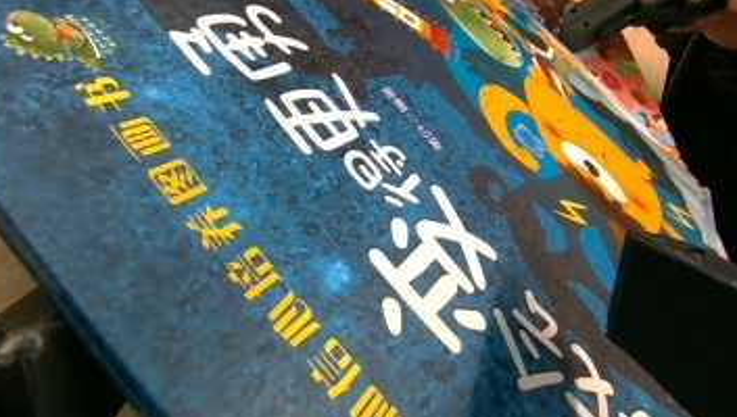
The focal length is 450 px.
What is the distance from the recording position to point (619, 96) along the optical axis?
28.5cm

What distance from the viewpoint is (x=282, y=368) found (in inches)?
2.40

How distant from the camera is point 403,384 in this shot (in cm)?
7.0

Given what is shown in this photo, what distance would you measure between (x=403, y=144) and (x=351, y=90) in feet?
0.060

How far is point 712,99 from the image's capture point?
440mm

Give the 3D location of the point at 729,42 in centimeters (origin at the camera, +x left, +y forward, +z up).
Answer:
(-24.5, 31.7, 11.2)

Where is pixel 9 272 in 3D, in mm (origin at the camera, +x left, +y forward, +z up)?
(98, 119, -17)

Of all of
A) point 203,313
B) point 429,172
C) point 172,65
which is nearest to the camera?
point 203,313

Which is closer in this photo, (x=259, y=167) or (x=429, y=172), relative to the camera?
(x=259, y=167)

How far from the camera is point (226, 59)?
9.0cm

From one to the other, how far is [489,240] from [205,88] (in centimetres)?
6.8

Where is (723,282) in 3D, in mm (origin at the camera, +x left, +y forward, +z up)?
(-55, 72, -11)

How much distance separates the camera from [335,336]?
68mm

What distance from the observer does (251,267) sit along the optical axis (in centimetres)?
6.7

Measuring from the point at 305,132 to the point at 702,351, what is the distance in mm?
78

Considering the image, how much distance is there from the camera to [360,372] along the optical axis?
67mm

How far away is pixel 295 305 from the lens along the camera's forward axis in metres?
0.067

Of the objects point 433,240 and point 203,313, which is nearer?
point 203,313

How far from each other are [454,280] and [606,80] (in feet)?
0.856

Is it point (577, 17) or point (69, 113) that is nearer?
point (69, 113)

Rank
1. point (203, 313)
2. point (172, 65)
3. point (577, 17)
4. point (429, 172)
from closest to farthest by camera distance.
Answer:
point (203, 313), point (172, 65), point (429, 172), point (577, 17)

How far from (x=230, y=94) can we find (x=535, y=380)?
0.079 meters

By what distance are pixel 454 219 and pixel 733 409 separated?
0.056 metres
